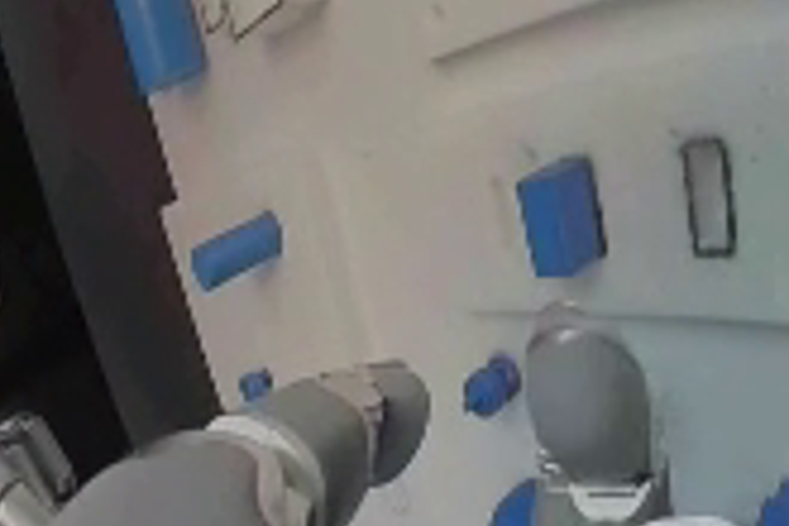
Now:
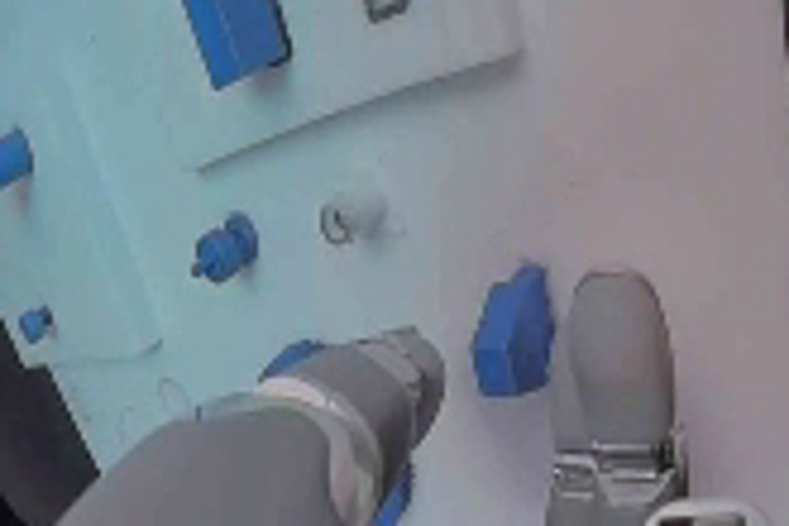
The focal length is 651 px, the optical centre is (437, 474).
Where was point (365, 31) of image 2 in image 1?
[687, 260]
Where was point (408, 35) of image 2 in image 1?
[729, 279]
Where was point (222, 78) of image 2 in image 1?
[549, 269]
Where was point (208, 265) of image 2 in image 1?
[476, 401]
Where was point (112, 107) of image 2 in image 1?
[382, 227]
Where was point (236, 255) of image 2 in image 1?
[500, 393]
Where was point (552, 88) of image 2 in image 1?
out of view
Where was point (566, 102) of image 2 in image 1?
out of view
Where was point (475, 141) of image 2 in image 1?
[767, 375]
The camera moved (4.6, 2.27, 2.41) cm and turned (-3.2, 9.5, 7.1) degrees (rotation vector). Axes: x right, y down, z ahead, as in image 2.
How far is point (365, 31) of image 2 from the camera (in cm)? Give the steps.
Same point in image 1: (687, 260)
Lens distortion: too large to triangulate
Estimated depth: about 13.1 cm
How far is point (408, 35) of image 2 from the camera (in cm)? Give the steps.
Same point in image 1: (729, 279)
Lens distortion: too large to triangulate
Estimated depth: about 12.7 cm
